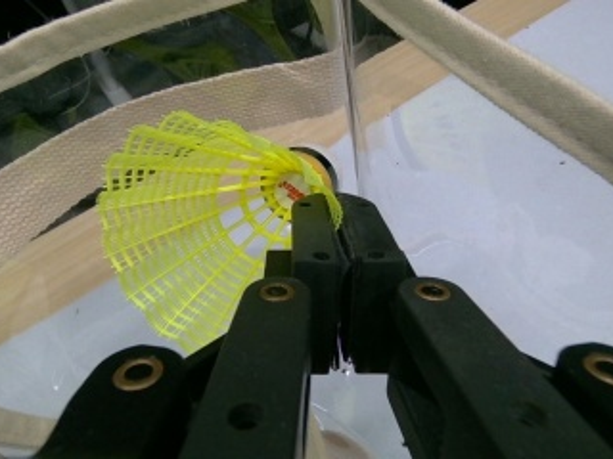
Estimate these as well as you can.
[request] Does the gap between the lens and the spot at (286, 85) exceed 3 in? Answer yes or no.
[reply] yes
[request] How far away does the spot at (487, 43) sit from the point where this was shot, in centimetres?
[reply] 8.3 cm
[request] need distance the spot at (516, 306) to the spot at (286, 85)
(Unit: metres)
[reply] 0.203 m
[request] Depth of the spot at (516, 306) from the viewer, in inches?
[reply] 10.2 in
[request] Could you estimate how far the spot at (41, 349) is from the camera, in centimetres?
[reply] 26.9 cm
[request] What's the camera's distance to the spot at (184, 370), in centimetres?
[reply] 6.2 cm
